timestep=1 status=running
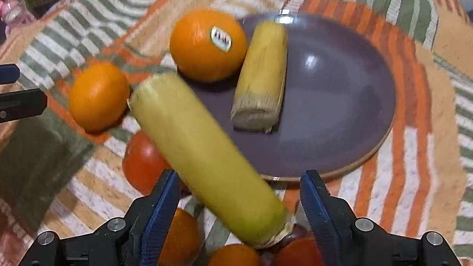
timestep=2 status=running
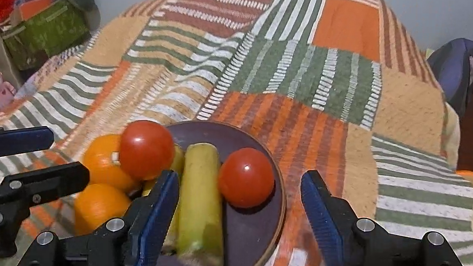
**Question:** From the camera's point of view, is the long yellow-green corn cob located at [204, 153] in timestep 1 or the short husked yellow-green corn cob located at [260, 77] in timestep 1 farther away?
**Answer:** The short husked yellow-green corn cob, it's more distant.

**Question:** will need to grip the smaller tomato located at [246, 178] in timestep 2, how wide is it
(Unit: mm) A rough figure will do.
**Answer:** About 46 millimeters, judging by the image.

